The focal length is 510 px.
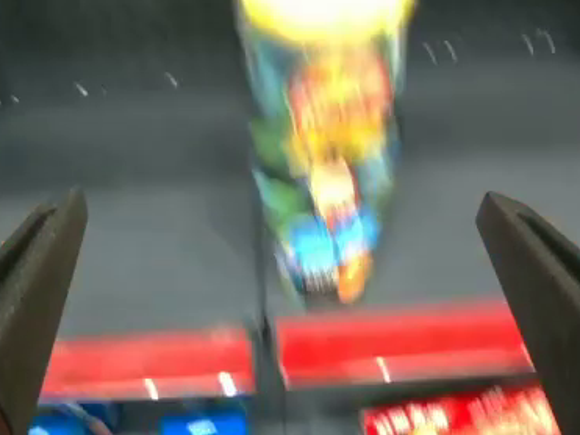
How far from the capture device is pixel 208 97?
1.683ft

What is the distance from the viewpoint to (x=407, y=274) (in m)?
0.374

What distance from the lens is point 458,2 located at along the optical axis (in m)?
0.522

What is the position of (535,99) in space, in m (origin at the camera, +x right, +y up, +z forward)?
(0.230, 0.112, 0.500)

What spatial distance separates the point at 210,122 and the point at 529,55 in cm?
33.9

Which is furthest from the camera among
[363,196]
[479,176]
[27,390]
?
[479,176]

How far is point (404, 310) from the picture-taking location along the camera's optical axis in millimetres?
358

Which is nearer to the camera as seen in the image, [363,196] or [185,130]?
[363,196]

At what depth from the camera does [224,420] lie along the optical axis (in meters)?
0.603

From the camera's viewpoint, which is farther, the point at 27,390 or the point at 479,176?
the point at 479,176

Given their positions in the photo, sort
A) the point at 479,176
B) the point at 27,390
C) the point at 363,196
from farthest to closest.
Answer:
the point at 479,176, the point at 363,196, the point at 27,390

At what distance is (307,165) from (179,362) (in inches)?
6.61

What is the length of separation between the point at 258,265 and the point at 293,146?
114 millimetres

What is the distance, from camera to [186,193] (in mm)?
422

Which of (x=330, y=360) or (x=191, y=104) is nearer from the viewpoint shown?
(x=330, y=360)

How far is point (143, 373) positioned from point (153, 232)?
4.20 inches

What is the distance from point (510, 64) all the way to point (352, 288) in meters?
0.330

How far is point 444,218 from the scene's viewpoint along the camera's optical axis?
409mm

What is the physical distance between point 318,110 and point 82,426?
523 millimetres

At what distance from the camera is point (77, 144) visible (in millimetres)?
475

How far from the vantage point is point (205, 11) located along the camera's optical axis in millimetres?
494

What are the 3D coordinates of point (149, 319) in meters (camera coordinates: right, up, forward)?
(-0.096, -0.070, 0.341)

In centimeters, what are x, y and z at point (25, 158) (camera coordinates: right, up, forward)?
(-25.2, 5.6, 46.7)
